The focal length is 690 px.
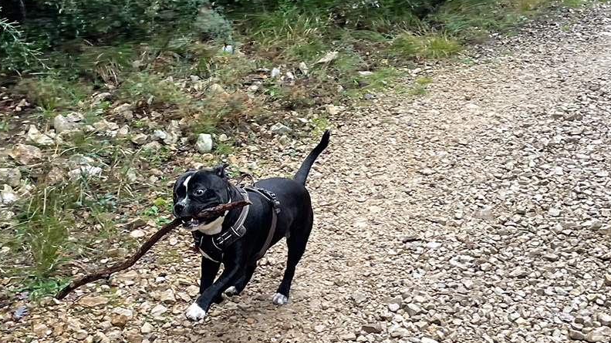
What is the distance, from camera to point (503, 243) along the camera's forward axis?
404 centimetres

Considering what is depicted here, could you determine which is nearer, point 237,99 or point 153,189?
point 153,189

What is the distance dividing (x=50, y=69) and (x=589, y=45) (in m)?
5.33

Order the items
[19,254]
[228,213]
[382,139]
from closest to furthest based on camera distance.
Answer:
1. [228,213]
2. [19,254]
3. [382,139]

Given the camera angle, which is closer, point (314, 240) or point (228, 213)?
point (228, 213)

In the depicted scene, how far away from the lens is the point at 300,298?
3600mm

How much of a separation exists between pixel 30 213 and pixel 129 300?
3.04 feet

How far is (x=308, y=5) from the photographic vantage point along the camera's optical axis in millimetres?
6835

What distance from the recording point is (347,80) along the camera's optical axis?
20.7 ft

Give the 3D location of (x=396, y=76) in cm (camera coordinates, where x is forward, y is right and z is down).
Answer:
(651, 86, -89)

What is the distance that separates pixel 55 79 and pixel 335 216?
2.48m

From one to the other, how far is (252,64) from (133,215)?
2.25 m

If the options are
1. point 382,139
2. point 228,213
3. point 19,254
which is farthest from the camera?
point 382,139

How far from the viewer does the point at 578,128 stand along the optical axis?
542cm

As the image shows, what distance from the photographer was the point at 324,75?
6155 millimetres

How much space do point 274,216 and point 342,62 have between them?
353 cm

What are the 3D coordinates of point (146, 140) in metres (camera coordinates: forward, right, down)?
(5.02, -1.13, -0.22)

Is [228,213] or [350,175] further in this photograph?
[350,175]

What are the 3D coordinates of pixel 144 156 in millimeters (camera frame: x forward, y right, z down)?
(4827, -1103, -99)

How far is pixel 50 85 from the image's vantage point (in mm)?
5234

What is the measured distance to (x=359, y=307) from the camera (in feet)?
11.6

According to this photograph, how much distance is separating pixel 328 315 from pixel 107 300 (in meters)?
1.12

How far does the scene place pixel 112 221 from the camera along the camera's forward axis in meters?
4.13
